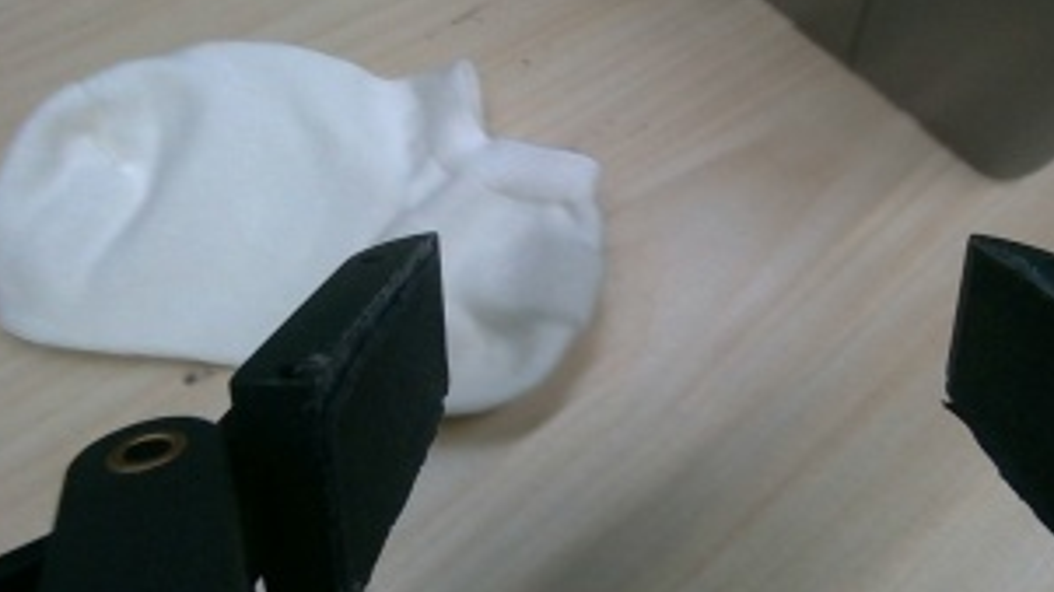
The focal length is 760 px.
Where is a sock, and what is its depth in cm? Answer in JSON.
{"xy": [257, 204], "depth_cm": 18.1}
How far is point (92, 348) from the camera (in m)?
0.17
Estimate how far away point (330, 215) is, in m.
0.18
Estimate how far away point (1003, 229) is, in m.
0.19
